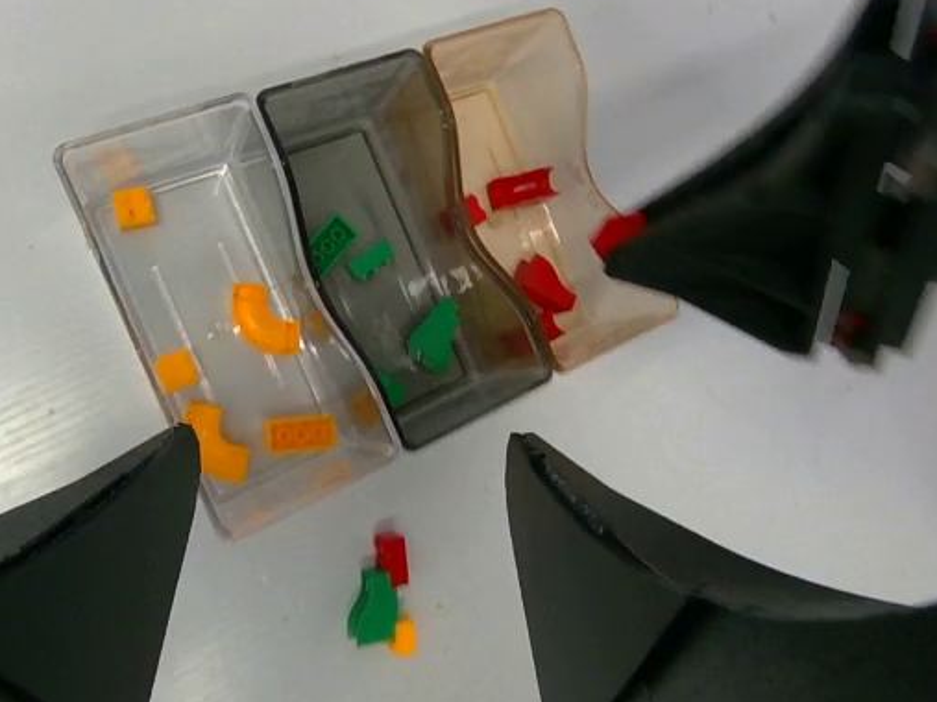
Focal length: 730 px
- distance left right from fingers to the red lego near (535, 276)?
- 0.086 m to the right
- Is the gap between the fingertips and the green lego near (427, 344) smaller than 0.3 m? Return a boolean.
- true
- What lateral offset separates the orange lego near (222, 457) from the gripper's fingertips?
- 0.065 m to the left
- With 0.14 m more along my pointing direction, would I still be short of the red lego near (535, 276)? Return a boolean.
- true
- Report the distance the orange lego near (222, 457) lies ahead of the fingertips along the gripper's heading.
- 0.091 m
